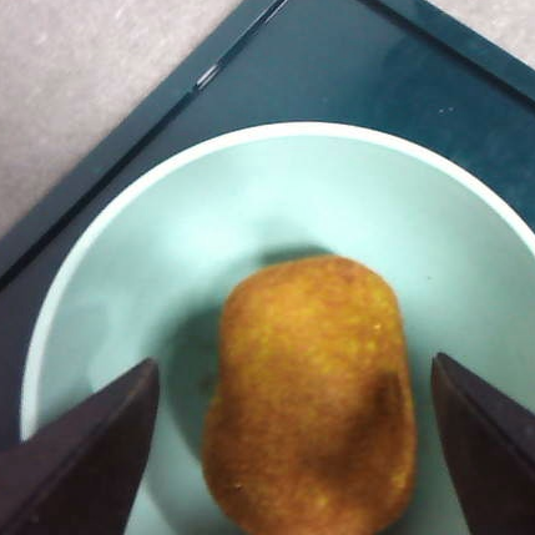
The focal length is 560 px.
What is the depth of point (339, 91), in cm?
21.1
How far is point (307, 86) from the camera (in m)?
0.211
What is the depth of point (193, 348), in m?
0.176
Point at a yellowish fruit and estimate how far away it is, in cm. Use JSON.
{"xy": [308, 390], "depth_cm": 13.1}
